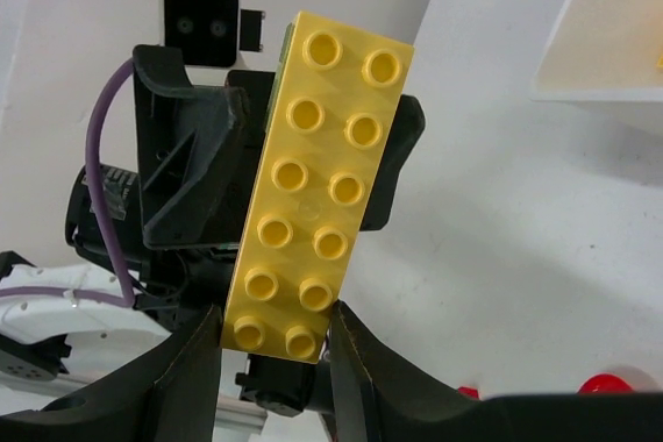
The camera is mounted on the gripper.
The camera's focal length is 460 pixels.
The overall length of the yellow lego near (341, 75) works out to 94 millimetres.
The width of the yellow lego near (341, 75) is 32 millimetres.
The distance between the camera and the yellow lego near (341, 75) comes out to 120 millimetres.
